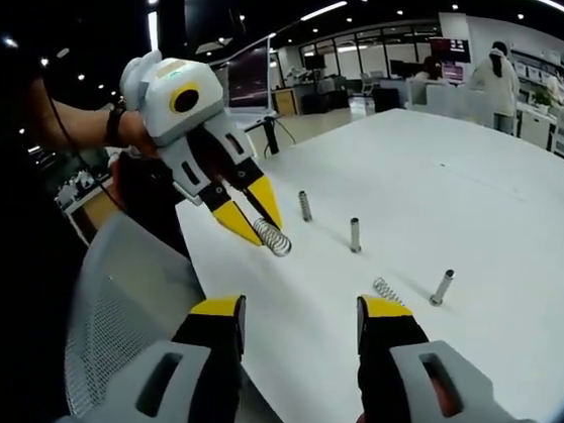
Between the point at (187, 241) and the point at (346, 365), the one more in the foreground is the point at (346, 365).
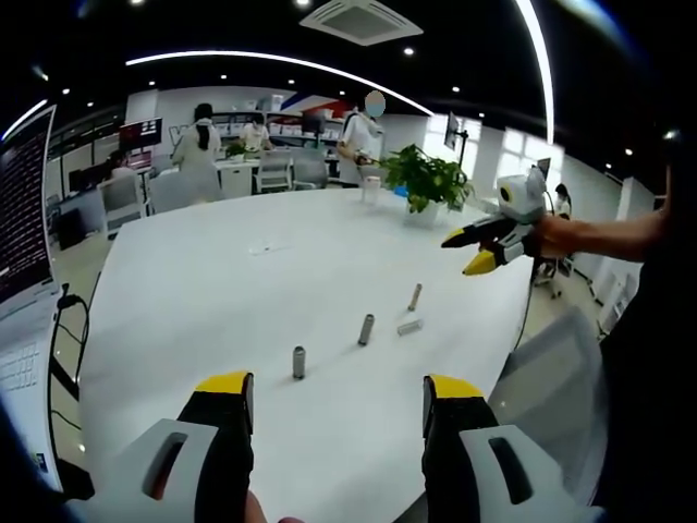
Between the point at (224, 231) and the point at (271, 175), the one more in the foreground is the point at (224, 231).
